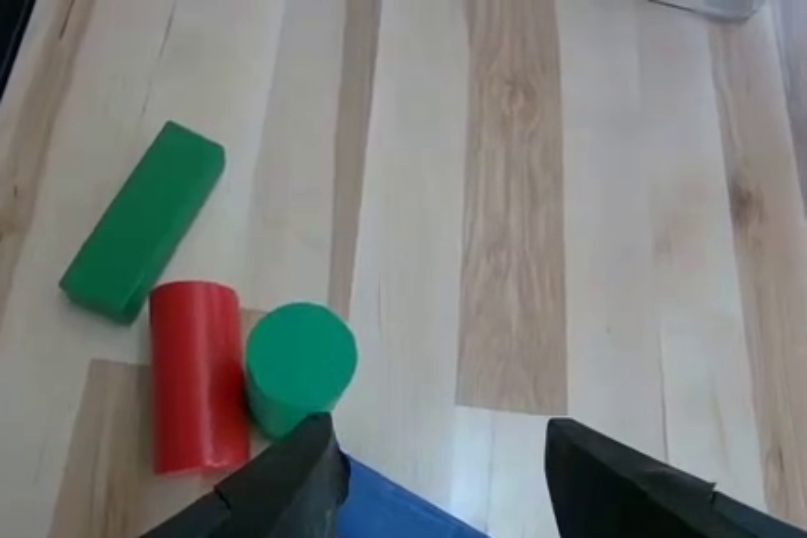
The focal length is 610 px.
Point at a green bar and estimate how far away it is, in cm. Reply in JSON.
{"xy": [130, 243], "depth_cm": 20.7}
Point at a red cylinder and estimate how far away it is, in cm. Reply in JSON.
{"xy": [197, 353], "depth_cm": 18.7}
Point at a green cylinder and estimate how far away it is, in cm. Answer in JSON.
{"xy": [299, 358], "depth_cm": 16.0}
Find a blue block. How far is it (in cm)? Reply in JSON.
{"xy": [394, 525], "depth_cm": 19.6}
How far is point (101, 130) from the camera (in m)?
0.232
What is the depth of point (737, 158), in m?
0.298
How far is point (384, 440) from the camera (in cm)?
21.8
